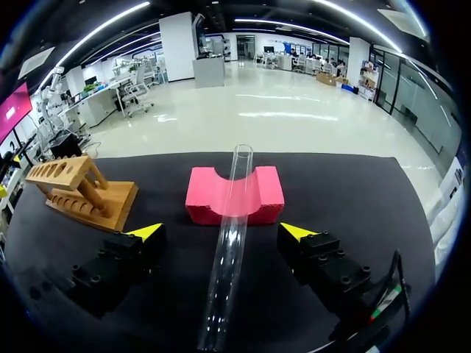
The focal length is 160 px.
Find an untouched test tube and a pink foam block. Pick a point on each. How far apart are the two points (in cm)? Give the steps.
Untouched test tube: at (234, 215), depth ≈ 12.8 cm
Pink foam block: at (204, 204), depth ≈ 12.1 cm
Offset in the image plane ≈ 2.6 cm
Depth offset = 12.8 - 12.1 = 0.7 cm
Straight-line distance = sqrt(offset in the image plane^2 + depth offset^2) = sqrt(2.6^2 + 0.7^2) = 2.7 cm
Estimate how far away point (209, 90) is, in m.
3.074
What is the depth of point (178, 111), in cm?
235.3
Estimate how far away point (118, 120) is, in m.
2.448
